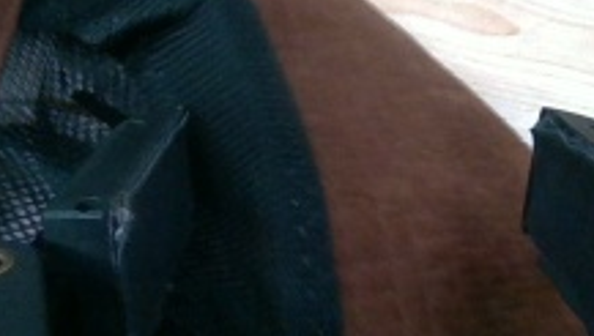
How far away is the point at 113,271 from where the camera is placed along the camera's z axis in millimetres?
71

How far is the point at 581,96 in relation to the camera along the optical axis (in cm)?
19.0

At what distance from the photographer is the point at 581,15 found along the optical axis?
20.1 cm

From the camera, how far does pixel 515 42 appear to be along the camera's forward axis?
7.74 inches

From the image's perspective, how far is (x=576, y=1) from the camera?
0.203 metres

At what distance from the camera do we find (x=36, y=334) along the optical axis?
0.188ft

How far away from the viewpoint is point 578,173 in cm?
8.6
